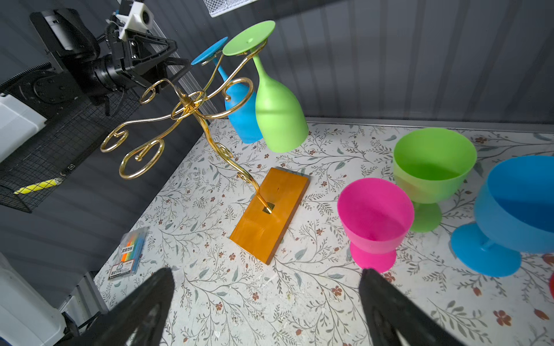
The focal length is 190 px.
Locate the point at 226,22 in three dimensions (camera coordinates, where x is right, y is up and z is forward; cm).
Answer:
(-11.3, 38.4, 54.2)

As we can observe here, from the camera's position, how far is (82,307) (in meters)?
0.579

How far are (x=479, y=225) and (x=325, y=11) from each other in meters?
0.434

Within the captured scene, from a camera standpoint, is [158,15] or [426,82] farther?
[158,15]

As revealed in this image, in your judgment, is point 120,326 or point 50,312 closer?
point 120,326

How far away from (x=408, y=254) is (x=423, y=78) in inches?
13.51

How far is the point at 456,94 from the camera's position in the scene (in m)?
0.410

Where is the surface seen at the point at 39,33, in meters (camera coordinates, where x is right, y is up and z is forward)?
(-0.346, 0.194, 0.295)

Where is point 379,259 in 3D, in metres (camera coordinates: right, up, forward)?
(0.198, -0.149, 0.341)

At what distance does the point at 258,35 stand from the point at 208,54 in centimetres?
9.6

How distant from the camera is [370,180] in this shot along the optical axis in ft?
0.875

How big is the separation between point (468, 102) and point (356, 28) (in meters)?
0.278

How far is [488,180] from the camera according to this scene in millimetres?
216

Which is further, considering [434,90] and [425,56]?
[434,90]

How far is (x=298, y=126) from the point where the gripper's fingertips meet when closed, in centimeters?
26.4

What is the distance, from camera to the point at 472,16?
12.41 inches

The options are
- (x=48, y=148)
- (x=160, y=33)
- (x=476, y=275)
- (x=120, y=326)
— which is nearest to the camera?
(x=120, y=326)

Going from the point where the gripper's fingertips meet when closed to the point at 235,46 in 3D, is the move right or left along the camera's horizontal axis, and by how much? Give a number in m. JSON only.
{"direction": "left", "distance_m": 0.040}

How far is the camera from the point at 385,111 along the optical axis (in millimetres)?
518

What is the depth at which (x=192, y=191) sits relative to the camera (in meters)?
0.674

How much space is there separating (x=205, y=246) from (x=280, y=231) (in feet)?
0.737

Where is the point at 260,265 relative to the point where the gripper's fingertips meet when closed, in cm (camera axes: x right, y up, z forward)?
(-1.4, -15.1, 33.8)

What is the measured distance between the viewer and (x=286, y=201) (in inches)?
18.62

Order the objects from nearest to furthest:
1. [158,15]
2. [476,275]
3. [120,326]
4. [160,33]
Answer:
1. [120,326]
2. [476,275]
3. [158,15]
4. [160,33]

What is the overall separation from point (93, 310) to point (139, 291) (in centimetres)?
73.7

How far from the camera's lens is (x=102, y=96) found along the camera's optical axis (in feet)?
1.239

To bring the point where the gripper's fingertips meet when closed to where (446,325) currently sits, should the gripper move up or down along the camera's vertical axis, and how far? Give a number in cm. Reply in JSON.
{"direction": "down", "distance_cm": 15.7}
